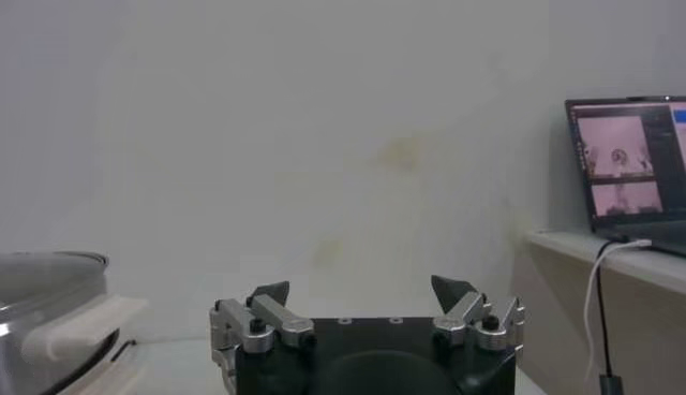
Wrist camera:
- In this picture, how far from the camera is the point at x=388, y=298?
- approx. 68.4 cm
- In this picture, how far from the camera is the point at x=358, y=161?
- approx. 65.2 cm
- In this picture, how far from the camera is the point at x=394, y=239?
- approx. 67.5 cm
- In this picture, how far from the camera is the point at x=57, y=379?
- approx. 25.4 cm
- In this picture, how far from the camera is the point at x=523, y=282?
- approx. 71.5 cm
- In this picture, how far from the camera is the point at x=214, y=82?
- approx. 60.7 cm
